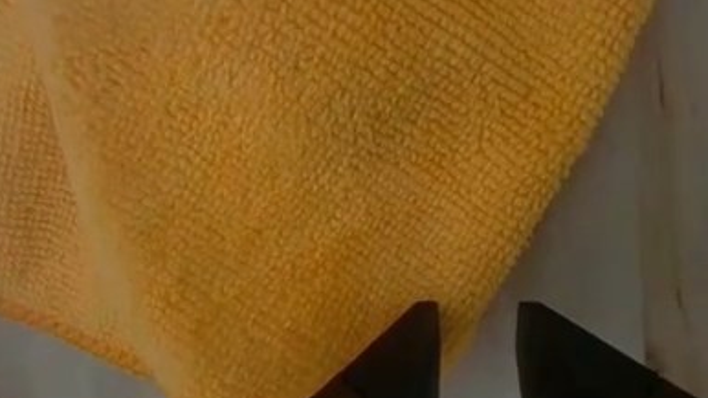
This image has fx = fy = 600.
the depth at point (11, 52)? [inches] 5.0 inches.
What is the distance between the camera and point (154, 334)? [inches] Point (154, 334) sits about 4.6 inches away.
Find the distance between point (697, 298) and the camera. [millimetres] I'd say 100 millimetres.
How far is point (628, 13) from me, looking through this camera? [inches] The camera is 3.6 inches from point (628, 13).
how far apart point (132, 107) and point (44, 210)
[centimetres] About 3.3 centimetres.
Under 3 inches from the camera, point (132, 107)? No
